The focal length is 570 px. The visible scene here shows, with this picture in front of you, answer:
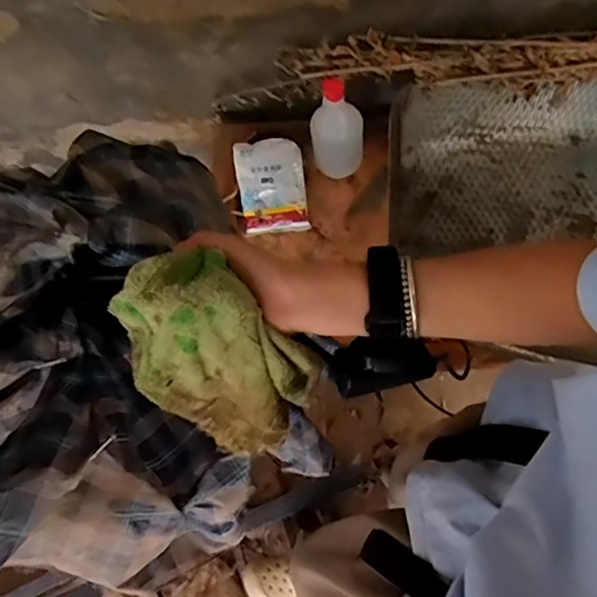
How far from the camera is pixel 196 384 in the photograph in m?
0.409

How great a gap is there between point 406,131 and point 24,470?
32.30 inches

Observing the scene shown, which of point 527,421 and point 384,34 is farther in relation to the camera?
point 384,34

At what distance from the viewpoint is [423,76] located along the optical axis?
891mm

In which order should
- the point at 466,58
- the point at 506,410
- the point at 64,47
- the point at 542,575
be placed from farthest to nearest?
the point at 64,47 → the point at 466,58 → the point at 506,410 → the point at 542,575

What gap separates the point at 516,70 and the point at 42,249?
29.43 inches

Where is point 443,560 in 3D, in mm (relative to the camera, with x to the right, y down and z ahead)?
(115, 209, 451)

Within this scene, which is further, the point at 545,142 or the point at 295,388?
the point at 545,142

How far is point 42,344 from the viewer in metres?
0.446

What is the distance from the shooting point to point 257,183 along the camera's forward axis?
997 millimetres

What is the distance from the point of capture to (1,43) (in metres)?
0.940

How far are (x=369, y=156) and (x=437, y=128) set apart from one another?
12.9 cm

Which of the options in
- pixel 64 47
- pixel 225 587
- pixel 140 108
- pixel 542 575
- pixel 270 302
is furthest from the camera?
pixel 225 587

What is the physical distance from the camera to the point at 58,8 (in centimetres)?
85.9

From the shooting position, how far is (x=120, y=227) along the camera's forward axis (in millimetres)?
456

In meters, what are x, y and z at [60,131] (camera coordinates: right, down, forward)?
(-0.492, -0.345, 1.168)

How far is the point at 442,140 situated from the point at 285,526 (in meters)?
0.914

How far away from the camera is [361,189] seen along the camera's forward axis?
1.013 metres

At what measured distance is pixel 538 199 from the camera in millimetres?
1012

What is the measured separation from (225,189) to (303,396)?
67.9cm

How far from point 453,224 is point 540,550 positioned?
2.408 feet

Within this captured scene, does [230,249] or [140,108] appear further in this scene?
[140,108]

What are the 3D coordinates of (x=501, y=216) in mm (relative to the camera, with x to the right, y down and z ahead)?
(357, -145, 996)
